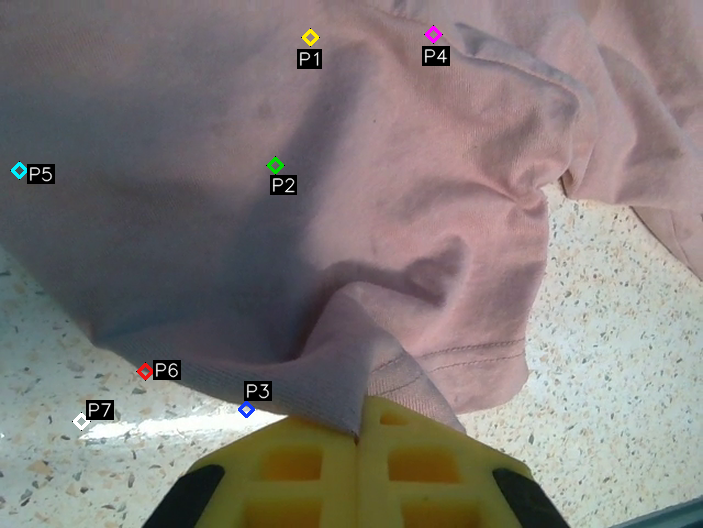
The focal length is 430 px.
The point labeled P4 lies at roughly 5.6 inches from the camera.
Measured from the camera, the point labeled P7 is 4.8 inches away.
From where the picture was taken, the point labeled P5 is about 4.2 inches away.
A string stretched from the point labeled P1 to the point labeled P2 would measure 1.7 inches.
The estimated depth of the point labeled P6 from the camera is 4.6 inches.
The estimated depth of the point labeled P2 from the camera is 5.3 inches.
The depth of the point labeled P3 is 5.6 inches.
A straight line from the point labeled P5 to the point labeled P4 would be 5.1 inches long.
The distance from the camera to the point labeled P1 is 5.3 inches.
